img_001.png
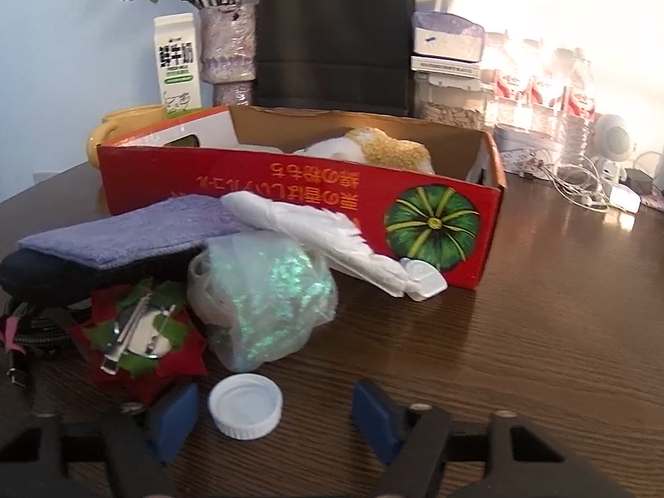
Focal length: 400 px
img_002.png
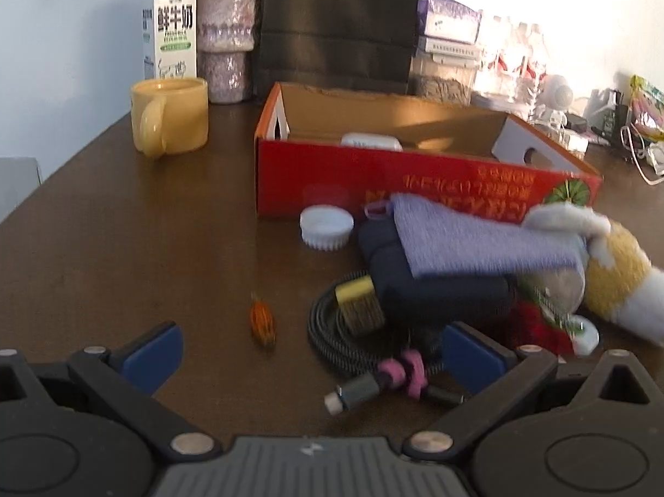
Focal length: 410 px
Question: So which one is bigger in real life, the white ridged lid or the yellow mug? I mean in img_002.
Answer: yellow mug

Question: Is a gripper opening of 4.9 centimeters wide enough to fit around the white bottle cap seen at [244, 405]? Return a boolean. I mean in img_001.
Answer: True

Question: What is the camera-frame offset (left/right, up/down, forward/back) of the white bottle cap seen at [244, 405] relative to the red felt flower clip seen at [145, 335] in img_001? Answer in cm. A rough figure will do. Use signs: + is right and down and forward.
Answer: [+4, +3, +0]

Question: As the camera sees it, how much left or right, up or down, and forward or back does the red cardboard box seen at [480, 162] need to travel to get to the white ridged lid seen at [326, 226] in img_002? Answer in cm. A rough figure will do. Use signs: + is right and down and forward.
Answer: [-13, +5, +0]

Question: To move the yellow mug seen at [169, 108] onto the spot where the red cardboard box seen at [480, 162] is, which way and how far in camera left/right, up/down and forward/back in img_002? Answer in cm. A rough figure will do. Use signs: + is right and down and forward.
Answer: [+30, +8, -11]

